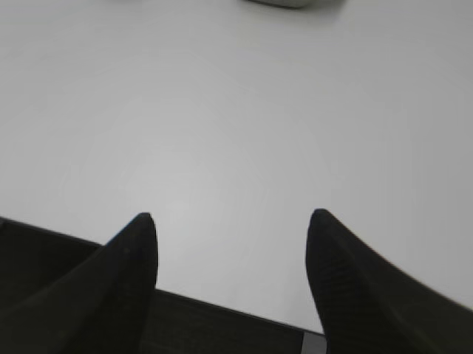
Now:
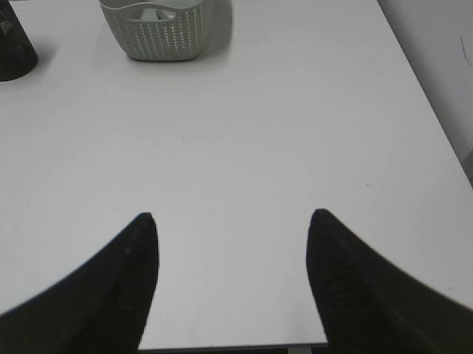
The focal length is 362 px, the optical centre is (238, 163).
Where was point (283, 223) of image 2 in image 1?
[360, 218]
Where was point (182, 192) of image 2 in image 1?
[262, 154]
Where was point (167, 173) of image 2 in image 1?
[251, 129]
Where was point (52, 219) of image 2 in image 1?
[134, 143]
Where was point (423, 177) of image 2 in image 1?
out of view
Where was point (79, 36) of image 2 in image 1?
out of view
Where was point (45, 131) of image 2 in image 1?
[145, 52]
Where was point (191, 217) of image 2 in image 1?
[264, 183]
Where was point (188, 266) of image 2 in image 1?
[249, 231]
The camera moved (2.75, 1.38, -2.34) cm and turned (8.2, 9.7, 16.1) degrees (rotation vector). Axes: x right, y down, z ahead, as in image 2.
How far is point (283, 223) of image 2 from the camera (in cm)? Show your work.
In image 1: (360, 218)
Lens distortion: small
Corrected for the turn = (360, 218) rotated by (-8.2, -9.7, -16.1) degrees = (315, 241)
Shift in x = 315 - 283 = 32 px
Pixels from centre = 315 - 238 = 77 px
Depth = (focal length * move right - pixels from centre * move ahead) / shift = (362 * 2.75 - 77 * (-2.34)) / 32 = (995.5 - (-180.18)) / 32 = 1175.68 / 32 = 36.7 cm
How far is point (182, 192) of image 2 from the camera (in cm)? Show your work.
In image 1: (262, 154)
Lens distortion: small
Corrected for the turn = (262, 154) rotated by (-8.2, -9.7, -16.1) degrees = (205, 208)
Shift in x = 205 - 182 = 23 px
Pixels from centre = 205 - 238 = -33 px
Depth = (focal length * move right - pixels from centre * move ahead) / shift = (362 * 2.75 - (-33) * (-2.34)) / 23 = (995.5 - 77.22) / 23 = 918.28 / 23 = 39.9 cm
